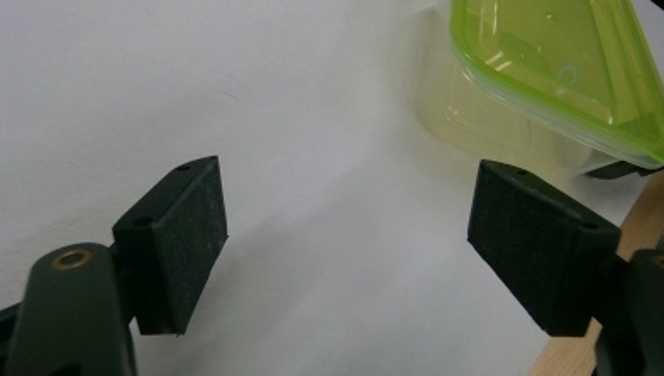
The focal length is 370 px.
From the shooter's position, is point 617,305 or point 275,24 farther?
point 275,24

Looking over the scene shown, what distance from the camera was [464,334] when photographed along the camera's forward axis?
0.456 ft

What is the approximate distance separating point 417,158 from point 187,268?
0.127 meters

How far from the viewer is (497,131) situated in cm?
21.0

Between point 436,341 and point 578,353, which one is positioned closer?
point 436,341

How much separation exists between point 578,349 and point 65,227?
0.218 meters

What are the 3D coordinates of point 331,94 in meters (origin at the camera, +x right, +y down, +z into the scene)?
(-0.001, -0.046, 0.181)

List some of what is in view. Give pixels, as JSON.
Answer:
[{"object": "translucent lime lid", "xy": [558, 65]}]

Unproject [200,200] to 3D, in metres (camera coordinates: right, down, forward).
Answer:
(-0.031, 0.003, 0.087)

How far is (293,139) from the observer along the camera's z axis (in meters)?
0.159

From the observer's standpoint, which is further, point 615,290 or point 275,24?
point 275,24

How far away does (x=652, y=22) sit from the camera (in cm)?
37.7

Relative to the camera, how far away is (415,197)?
0.166m

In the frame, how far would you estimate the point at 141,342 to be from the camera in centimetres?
10.4

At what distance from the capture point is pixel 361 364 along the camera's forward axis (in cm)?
12.1

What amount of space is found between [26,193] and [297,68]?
0.399 feet

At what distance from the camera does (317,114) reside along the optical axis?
0.172 metres

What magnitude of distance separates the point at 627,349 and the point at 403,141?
5.09 inches
